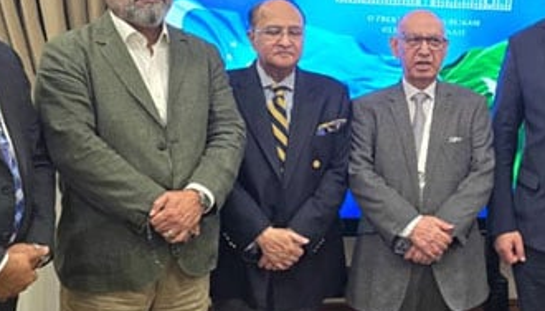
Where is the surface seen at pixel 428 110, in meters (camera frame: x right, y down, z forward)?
(0.47, -0.14, 2.62)

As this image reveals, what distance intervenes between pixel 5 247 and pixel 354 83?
1504mm

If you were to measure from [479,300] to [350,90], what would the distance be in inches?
37.2

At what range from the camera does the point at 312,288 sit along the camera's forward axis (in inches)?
104

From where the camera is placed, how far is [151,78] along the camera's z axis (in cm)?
238

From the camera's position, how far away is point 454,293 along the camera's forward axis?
101 inches

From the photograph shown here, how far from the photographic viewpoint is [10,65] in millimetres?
2139

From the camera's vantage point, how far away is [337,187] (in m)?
2.61

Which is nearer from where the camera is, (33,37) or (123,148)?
(123,148)

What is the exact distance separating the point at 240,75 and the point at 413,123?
0.54m

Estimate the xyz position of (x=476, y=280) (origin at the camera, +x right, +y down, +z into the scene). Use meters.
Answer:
(0.62, 0.38, 2.60)

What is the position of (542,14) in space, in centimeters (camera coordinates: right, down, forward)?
(100, -53, 315)

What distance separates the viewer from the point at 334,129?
8.60 feet

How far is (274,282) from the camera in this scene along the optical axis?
8.54 feet

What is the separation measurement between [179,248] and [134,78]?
0.46 m

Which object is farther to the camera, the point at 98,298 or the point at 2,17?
the point at 2,17

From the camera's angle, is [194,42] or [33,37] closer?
[194,42]

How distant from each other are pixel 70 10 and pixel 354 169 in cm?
130

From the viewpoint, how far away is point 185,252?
2348mm

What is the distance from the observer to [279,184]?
8.48 feet

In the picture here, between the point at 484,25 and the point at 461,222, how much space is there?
961 mm
